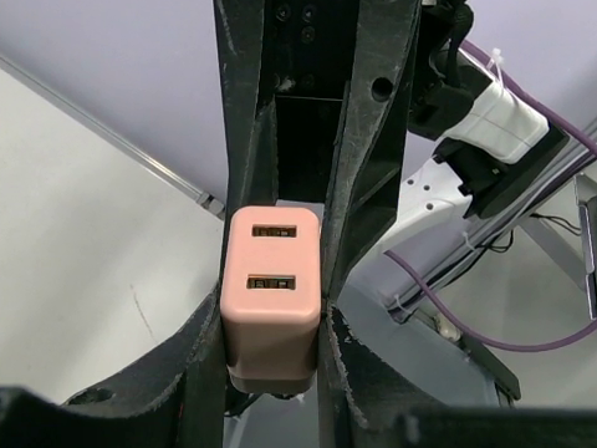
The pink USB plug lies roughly 3.0 cm from the fingertips.
